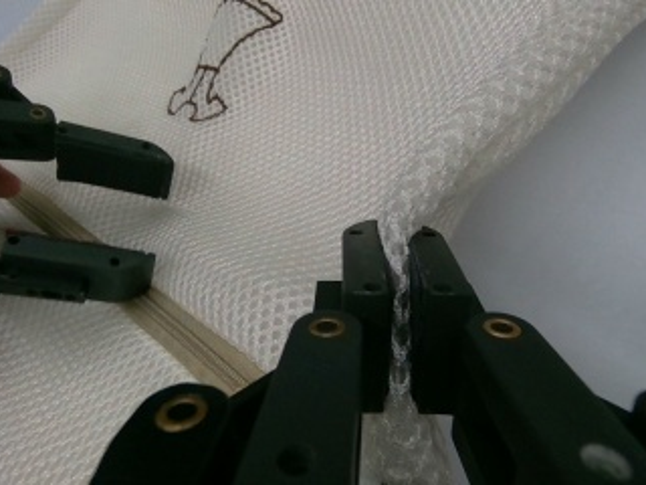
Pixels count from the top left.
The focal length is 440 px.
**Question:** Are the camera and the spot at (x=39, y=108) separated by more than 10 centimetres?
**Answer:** Yes.

